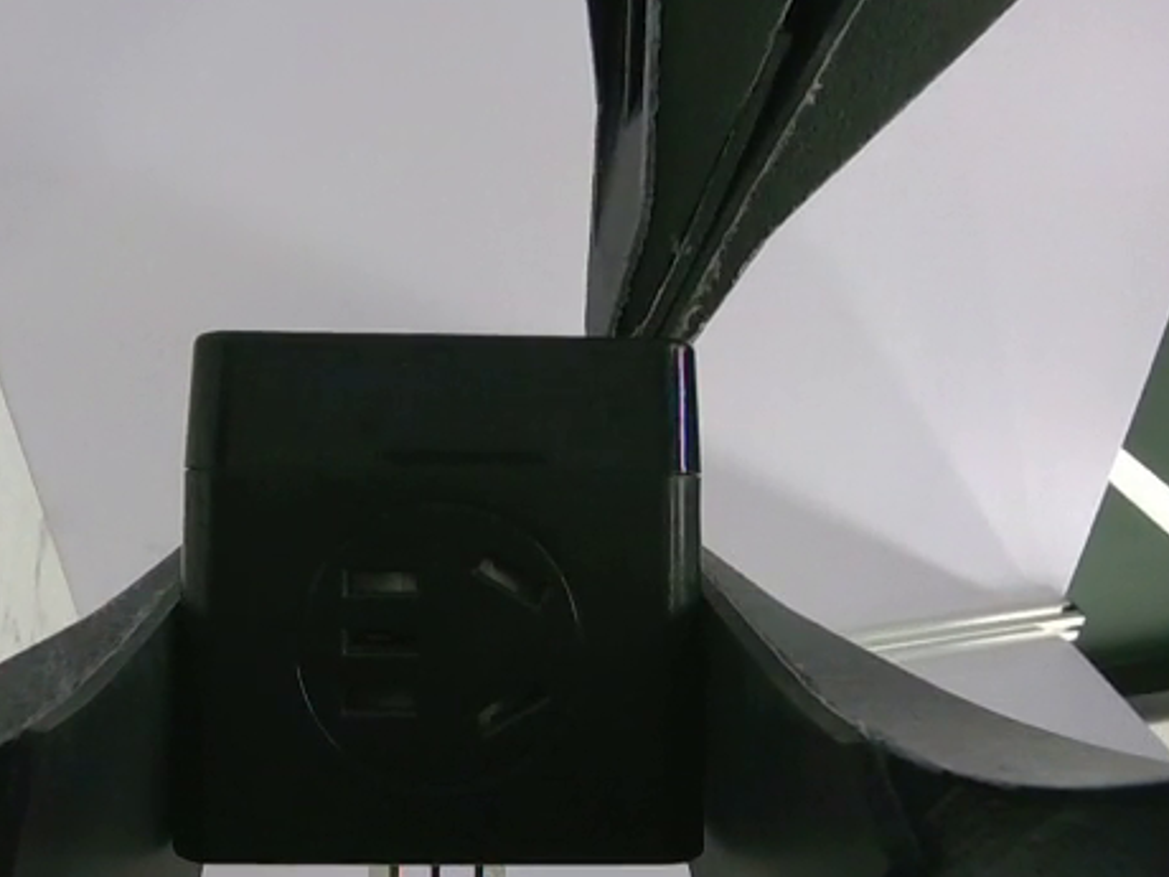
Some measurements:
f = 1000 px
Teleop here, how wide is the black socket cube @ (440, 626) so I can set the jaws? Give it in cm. roughly 5.7 cm
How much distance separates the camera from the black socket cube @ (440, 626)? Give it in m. roughly 0.109 m
